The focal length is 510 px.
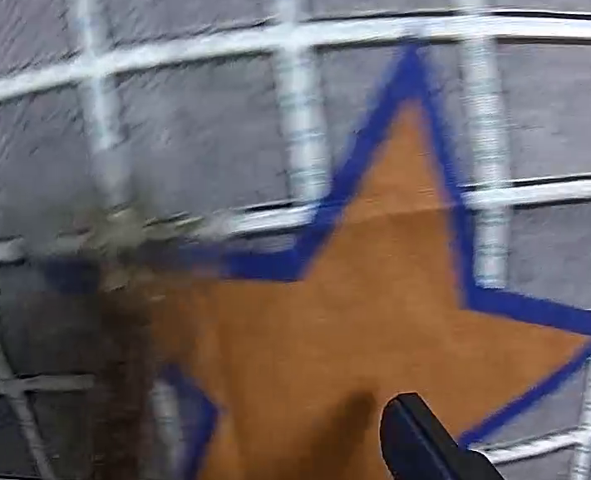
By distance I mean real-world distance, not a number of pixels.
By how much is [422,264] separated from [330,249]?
2.4cm

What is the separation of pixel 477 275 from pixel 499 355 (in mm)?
26

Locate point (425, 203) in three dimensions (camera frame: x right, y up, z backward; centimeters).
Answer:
(3.1, 0.9, -11.9)

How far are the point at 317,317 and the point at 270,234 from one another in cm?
2.5

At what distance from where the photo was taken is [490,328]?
0.427ft

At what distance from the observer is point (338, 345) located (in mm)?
130

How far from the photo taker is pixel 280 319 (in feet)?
0.417

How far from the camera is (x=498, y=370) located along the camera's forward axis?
0.441 ft

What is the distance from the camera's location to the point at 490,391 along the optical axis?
5.37 inches

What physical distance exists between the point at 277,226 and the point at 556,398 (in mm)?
103

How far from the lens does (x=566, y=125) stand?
115 millimetres

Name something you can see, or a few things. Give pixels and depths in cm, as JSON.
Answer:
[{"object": "orange star", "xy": [362, 351], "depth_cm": 13.1}]

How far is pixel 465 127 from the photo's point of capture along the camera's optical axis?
0.375 ft

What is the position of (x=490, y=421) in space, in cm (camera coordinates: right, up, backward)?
(6.1, -5.3, -14.0)

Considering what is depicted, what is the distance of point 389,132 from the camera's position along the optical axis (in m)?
0.114
